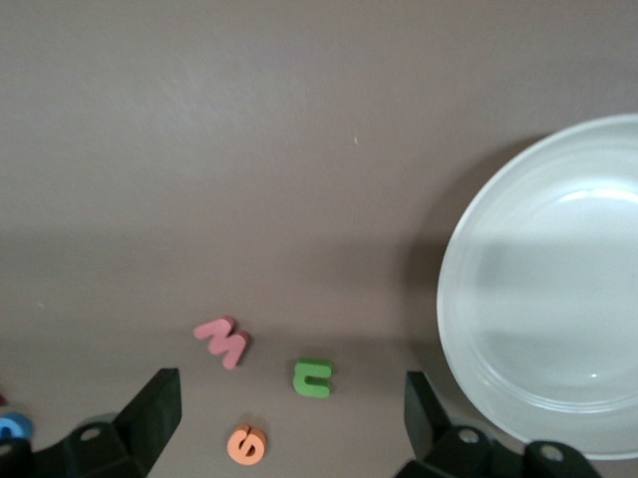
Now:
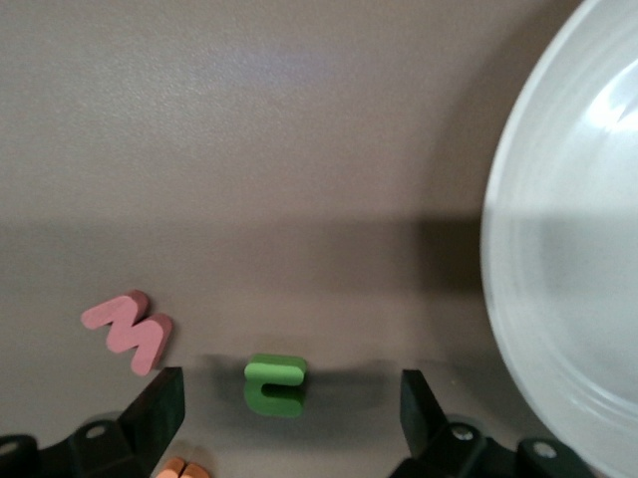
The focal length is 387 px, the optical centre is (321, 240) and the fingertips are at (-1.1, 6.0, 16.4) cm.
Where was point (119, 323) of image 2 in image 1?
[217, 335]
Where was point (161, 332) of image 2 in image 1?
[244, 342]
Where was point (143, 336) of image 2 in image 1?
[231, 344]
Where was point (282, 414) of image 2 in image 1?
[317, 395]
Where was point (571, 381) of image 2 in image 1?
[479, 365]
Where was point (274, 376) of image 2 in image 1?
[312, 371]
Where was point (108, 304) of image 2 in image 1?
[211, 323]
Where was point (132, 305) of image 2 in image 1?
[225, 324]
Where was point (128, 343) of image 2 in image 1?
[222, 348]
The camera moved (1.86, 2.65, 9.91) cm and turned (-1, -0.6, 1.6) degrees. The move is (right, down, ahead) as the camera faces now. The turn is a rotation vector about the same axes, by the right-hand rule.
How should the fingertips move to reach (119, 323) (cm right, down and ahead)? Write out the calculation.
In image 1: (217, 335)
Lens distortion: small
With the camera's turn undone = (217, 335) rotated by (1, 0.6, -1.6) degrees = (224, 330)
Parallax in x = 224 − 119 = 105 px
Pixels from centre = 224 − 321 = -97 px
Depth = (focal length × move right − pixels from centre × move ahead) / parallax = (387 × 1.86 − (-97) × 9.91) / 105 = (719.82 − (-961.27)) / 105 = 1681.09 / 105 = 16.0 cm
Right of the camera = (x − centre x) × depth / focal length = (119 − 321) × 16.0 / 387 = -8.4 cm
Down from the camera = (y − centre y) × depth / focal length = (323 − 240) × 16.0 / 387 = 3.4 cm
Offset = (right, down, depth) − fingertips = (-8.4, 3.4, 16.0) − (-1.1, 6.0, 16.4) = (-7.3, -2.6, -0.4) cm
If I closed now, would that point be between the fingertips? no
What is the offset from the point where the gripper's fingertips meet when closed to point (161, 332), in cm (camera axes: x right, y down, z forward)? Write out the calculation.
In image 1: (244, 342)
Lens distortion: small
With the camera's turn undone = (244, 342) rotated by (1, 0.6, -1.6) degrees = (251, 337)
Parallax in x = 251 − 161 = 90 px
Pixels from centre = 251 − 321 = -70 px
Depth = (focal length × move right − pixels from centre × move ahead) / parallax = (387 × 1.86 − (-70) × 9.91) / 90 = (719.82 − (-693.7)) / 90 = 1413.52 / 90 = 15.7 cm
Right of the camera = (x − centre x) × depth / focal length = (161 − 321) × 15.7 / 387 = -6.5 cm
Down from the camera = (y − centre y) × depth / focal length = (332 − 240) × 15.7 / 387 = 3.7 cm
Offset = (right, down, depth) − fingertips = (-6.5, 3.7, 15.7) − (-1.1, 6.0, 16.4) = (-5.4, -2.3, -0.7) cm
If I closed now, would that point be between the fingertips? no
